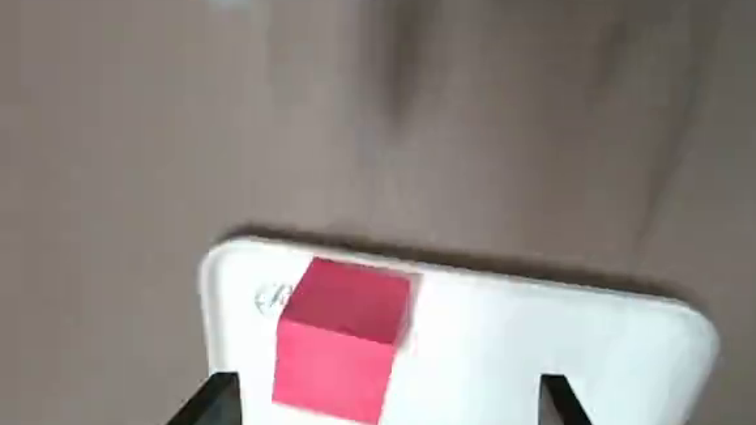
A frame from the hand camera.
Input: Quick check: fingertips to the block at 344,339, along the approach axis, how far?
Output: 0.107 m
Input: How far is the block at 344,339 displaced sideways from the gripper fingers?
Output: left 0.033 m
